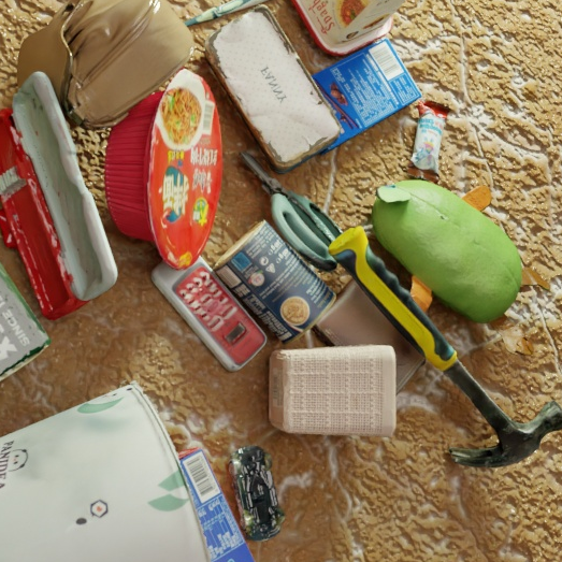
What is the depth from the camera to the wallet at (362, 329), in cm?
107.6
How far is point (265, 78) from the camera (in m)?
1.042
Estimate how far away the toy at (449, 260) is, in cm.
111.4
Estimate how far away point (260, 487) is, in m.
0.950
